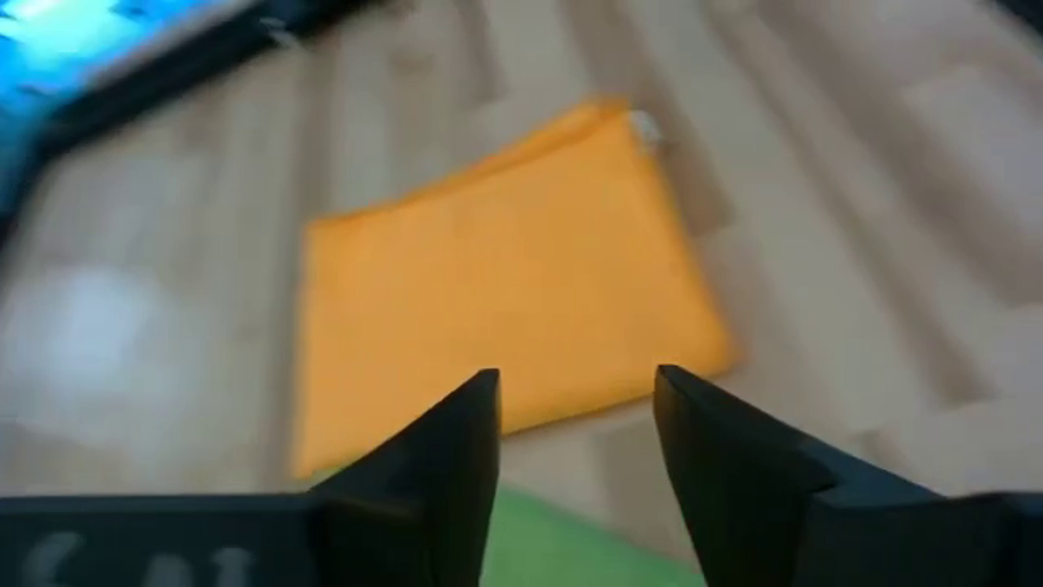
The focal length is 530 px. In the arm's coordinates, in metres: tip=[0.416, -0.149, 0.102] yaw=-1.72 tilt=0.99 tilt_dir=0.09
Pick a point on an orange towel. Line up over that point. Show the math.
Orange towel: at (488, 279)
Going straight down, the gripper lands at: (653, 507)
Gap right in the image ~ -0.068 m
Gap up in the image ~ 0.115 m
Image right, in the arm's axes = (cos(yaw), sin(yaw)) = (cos(-1.72), sin(-1.72)) = (-0.149, -0.989)
Image up, in the arm's axes = (-sin(yaw), cos(yaw)) = (0.989, -0.149)
Move = gap right * image right + gap up * image up = -0.068 * (-0.149, -0.989) + 0.115 * (0.989, -0.149) = (0.124, 0.050) m
Goal = tip + move = (0.416, -0.149) + (0.124, 0.050) = (0.540, -0.099) m
Length of the move = sqrt(0.124**2 + 0.050**2) = 0.134 m
Lined up before the move (within 0.02 m)? 0.134 >= 0.02, so no
